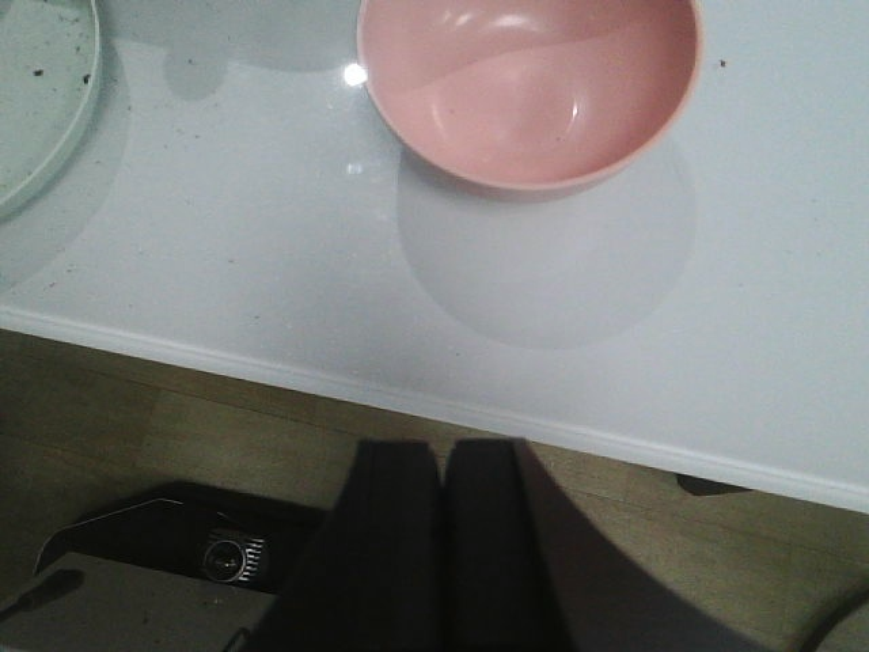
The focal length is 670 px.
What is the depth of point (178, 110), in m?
0.32
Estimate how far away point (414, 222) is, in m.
0.31
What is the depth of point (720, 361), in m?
0.29
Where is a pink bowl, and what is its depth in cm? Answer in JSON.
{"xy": [518, 94], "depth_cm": 31.1}
